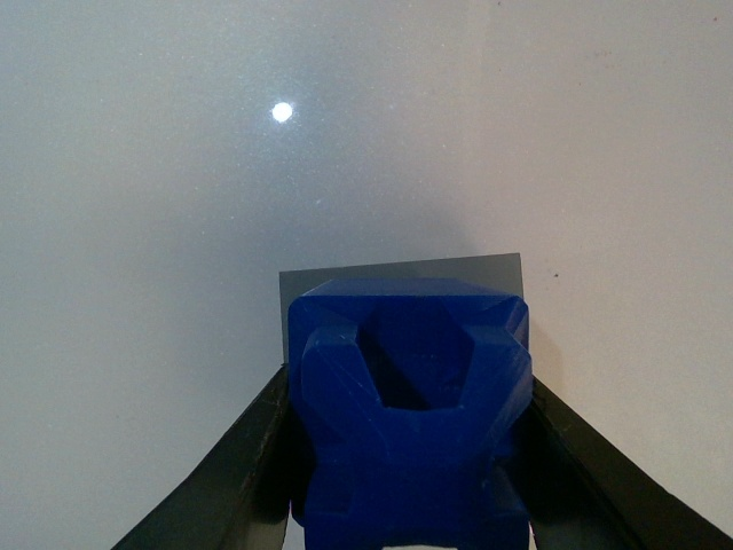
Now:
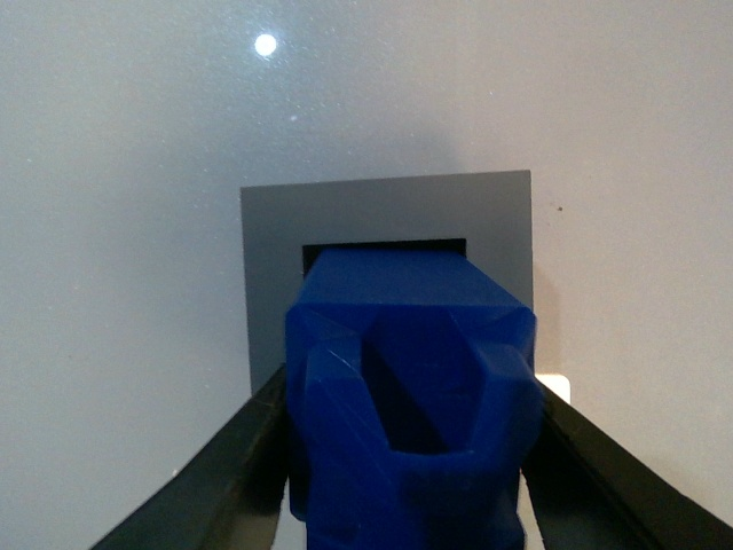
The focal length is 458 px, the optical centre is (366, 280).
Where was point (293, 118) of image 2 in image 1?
[318, 201]
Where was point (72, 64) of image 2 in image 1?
[132, 162]
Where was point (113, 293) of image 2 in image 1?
[160, 358]
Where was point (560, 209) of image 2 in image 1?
[556, 275]
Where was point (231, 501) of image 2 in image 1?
on the gripper
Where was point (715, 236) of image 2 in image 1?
[700, 295]
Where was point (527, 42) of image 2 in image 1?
[518, 134]
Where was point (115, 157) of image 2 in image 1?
[165, 239]
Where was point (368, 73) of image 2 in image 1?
[382, 163]
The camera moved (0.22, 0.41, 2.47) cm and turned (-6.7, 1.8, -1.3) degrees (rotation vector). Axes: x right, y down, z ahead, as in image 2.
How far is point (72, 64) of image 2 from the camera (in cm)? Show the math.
Same point in image 1: (132, 162)
Lens distortion: small
Without the rotation = (132, 162) rotated by (6.7, -1.8, 1.3) degrees = (107, 94)
Disparity in x = 107 - 72 = 35 px
Pixels from centre = 107 - 366 = -259 px
Depth = (focal length * move right - pixels from centre * move ahead) / disparity = (458 * 0.22 - (-259) * 2.47) / 35 = (100.76 - (-639.73)) / 35 = 740.49 / 35 = 21.2 cm
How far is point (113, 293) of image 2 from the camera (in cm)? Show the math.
Same point in image 1: (160, 358)
Lens distortion: small
Without the rotation = (160, 358) rotated by (6.7, -1.8, 1.3) degrees = (144, 300)
Disparity in x = 144 - 113 = 31 px
Pixels from centre = 144 - 366 = -222 px
Depth = (focal length * move right - pixels from centre * move ahead) / disparity = (458 * 0.22 - (-222) * 2.47) / 31 = (100.76 - (-548.34)) / 31 = 649.1 / 31 = 20.9 cm
